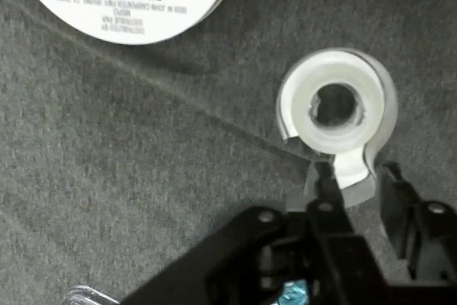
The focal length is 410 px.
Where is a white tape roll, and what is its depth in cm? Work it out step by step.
Location: (343, 138)
Edge pixels: (313, 150), (390, 76)
Size in pixels = √((390 - 313)² + (150 - 76)²) = 107 px
True size ≈ 5.5 cm
Distance = focal length × true size / size in pixels = 410 × 5.5 / 107 = 21.1 cm
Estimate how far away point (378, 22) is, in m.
0.207
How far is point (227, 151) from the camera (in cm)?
23.6
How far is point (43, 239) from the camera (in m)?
0.263
